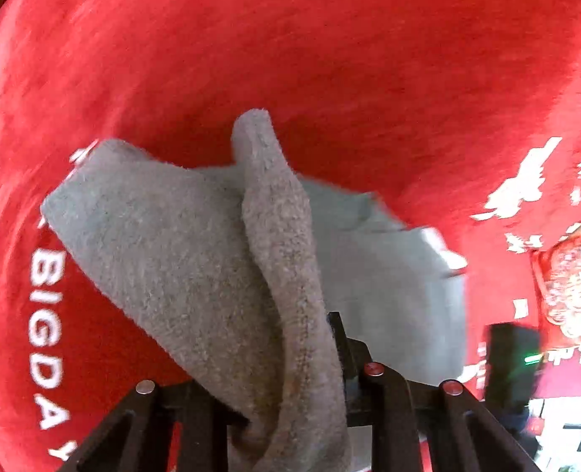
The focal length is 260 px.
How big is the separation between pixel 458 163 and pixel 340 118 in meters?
0.157

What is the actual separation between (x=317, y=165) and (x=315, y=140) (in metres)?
0.032

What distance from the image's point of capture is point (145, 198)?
10.7 cm

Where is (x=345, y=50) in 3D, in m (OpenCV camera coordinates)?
(0.035, -0.126, 0.139)

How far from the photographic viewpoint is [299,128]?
19.6 centimetres

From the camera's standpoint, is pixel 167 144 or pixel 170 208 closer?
pixel 170 208

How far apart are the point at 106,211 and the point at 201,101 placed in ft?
0.355

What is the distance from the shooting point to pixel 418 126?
199mm

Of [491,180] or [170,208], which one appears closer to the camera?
[170,208]

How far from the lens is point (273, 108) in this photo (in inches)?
6.97

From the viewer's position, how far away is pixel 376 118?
19.3cm

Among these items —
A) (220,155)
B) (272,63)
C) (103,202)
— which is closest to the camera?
(103,202)

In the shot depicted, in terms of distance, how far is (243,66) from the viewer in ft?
0.471

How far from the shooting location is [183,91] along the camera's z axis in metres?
0.150

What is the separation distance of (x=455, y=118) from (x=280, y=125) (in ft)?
0.533

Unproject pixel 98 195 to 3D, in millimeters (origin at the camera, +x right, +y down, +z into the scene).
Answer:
(-90, -21, 97)

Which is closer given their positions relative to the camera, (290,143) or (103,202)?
(103,202)

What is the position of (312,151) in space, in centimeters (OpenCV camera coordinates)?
(1.9, -7.5, 21.9)

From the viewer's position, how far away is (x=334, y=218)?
264mm

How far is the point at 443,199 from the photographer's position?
301 millimetres

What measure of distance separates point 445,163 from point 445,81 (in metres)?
0.108

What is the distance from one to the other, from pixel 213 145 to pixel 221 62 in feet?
0.242

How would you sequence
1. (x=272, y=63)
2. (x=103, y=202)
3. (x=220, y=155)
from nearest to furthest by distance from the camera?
(x=103, y=202)
(x=272, y=63)
(x=220, y=155)
